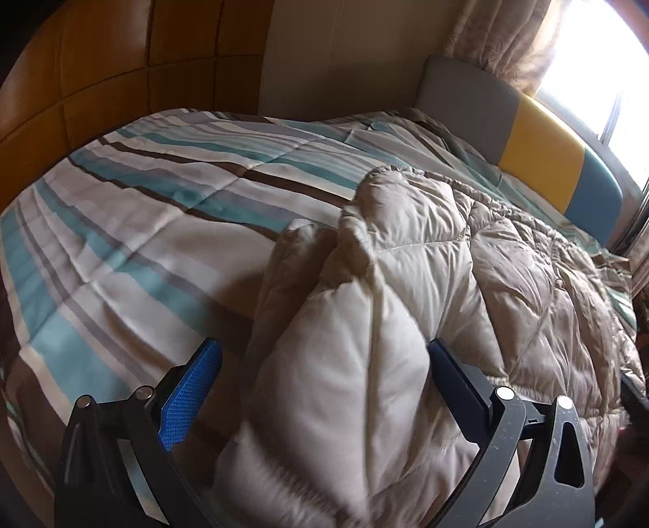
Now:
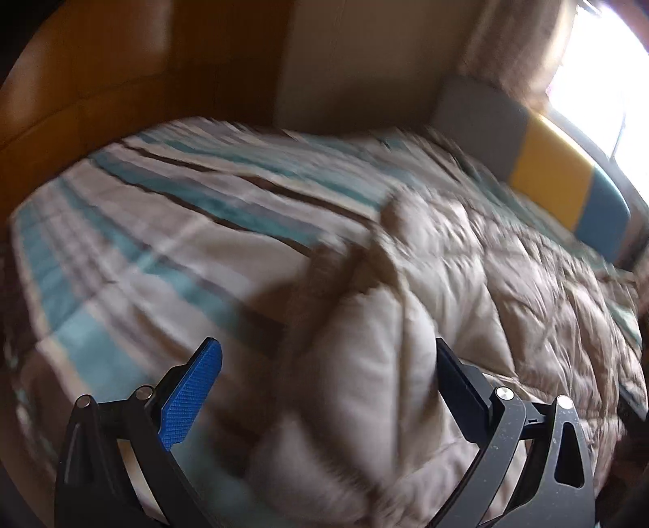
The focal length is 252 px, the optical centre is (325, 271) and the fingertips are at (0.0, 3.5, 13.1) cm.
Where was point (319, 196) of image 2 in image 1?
[296, 180]
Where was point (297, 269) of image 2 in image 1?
[269, 259]
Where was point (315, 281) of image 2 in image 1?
[280, 272]
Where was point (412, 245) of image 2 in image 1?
[390, 231]
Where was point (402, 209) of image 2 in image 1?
[381, 192]
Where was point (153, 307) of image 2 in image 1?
[122, 307]
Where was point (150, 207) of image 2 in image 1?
[125, 203]
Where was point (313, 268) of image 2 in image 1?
[278, 256]
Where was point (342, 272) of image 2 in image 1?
[310, 262]
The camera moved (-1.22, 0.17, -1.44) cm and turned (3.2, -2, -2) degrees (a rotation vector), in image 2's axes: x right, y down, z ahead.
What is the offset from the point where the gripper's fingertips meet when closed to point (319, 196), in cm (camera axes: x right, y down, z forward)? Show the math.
Same point in image 1: (296, 180)
Lens distortion: small
Without the rotation = (296, 180) rotated by (-3.2, 2, 2) degrees = (308, 195)
Disparity in x = 308 - 319 = -11 px
Pixels from centre = 308 - 325 = -17 px
Depth = (focal length × move right - pixels from centre × move ahead) / disparity = (252 × (-1.22) - (-17) × (-1.44)) / (-11) = (-307.44 - 24.48) / (-11) = -331.92 / (-11) = 30.2 cm
Right of the camera ≈ -0.8 cm
Down from the camera ≈ -9.3 cm
From the fingertips = (right, down, depth) - fingertips = (-0.8, -9.3, 30.2) - (0.0, 3.5, 13.1) = (-0.8, -12.8, 17.1) cm
Would closing now pinch that exact spot? no
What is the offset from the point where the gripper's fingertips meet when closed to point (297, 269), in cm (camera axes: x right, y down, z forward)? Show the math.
Same point in image 1: (269, 259)
Lens distortion: small
Without the rotation = (269, 259) rotated by (-3.2, 2, 2) degrees = (278, 271)
Disparity in x = 278 - 297 = -19 px
Pixels from centre = 278 - 325 = -47 px
Depth = (focal length × move right - pixels from centre × move ahead) / disparity = (252 × (-1.22) - (-47) × (-1.44)) / (-19) = (-307.44 - 67.68) / (-19) = -375.12 / (-19) = 19.7 cm
Right of the camera = (x - centre x) × depth / focal length = (297 - 325) × 19.7 / 252 = -2.2 cm
Down from the camera = (y - centre y) × depth / focal length = (269 - 271) × 19.7 / 252 = -0.2 cm
From the fingertips = (right, down, depth) - fingertips = (-2.2, -0.2, 19.7) - (0.0, 3.5, 13.1) = (-2.2, -3.7, 6.6) cm
Would closing now pinch that exact spot? no
